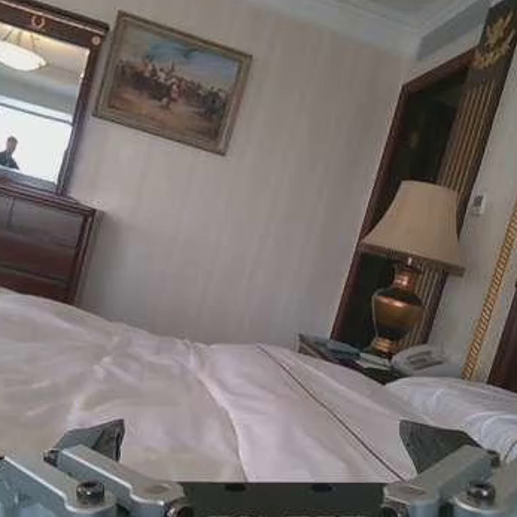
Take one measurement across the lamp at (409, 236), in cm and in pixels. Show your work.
Real size ≈ 56.3 cm
Endpoints: (405, 181), (417, 320)
Apparent size = sqrt((417 - 405)^2 + (320 - 181)^2) = 140 px
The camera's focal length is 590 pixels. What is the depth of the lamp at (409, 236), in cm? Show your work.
Distance = focal length * real size / apparent size = 590 * 56.3 / 140 = 237.3 cm
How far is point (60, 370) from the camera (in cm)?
100.1
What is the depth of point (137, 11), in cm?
329.7
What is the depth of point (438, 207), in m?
2.263
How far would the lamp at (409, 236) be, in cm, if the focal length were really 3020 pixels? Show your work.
Distance = focal length * real size / apparent size = 3020 * 56.3 / 140 = 1214.5 cm
